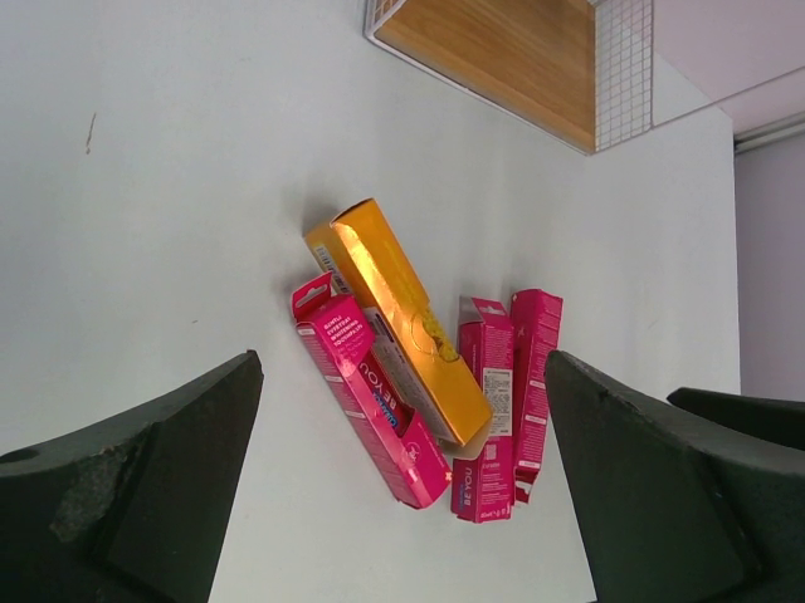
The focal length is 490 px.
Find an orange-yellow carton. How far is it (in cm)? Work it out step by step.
Position in the image: (400, 327)
Endpoints: (337, 215), (474, 458)
Size in pixels = √((474 - 337)² + (458 - 215)²) = 279 px
Physical size ≈ 20.3 cm
Depth = focal length × physical size / size in pixels = 490 × 20.3 / 279 = 35.7 cm
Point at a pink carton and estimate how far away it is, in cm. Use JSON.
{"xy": [371, 396], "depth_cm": 33.3}
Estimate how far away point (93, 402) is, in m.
0.27
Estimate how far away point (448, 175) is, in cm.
43.8
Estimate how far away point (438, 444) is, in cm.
37.2
